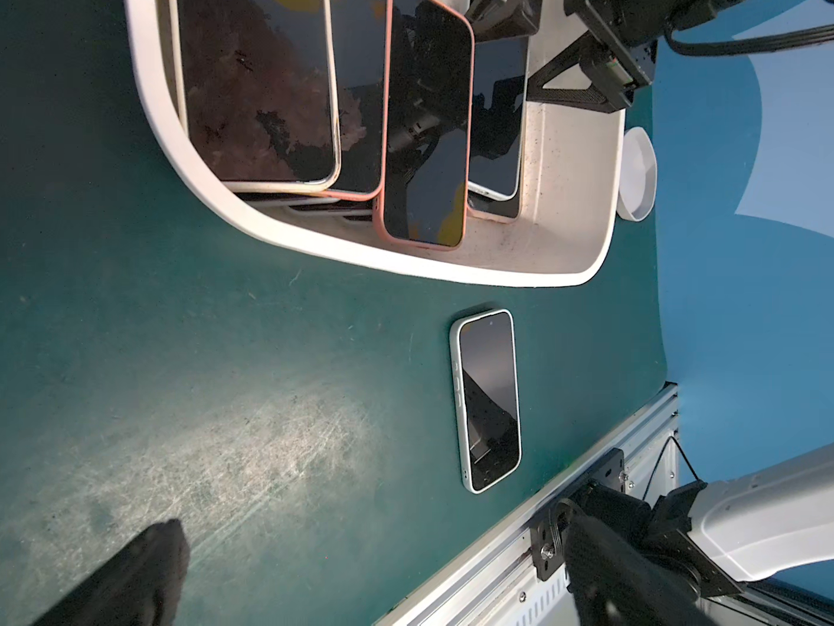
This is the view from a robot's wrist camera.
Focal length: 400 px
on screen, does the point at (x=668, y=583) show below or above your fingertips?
Below
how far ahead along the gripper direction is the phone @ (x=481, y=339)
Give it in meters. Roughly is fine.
0.23 m
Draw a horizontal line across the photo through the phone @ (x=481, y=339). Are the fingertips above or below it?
Below
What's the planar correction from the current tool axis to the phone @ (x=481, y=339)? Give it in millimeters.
Right 91 mm and down 98 mm
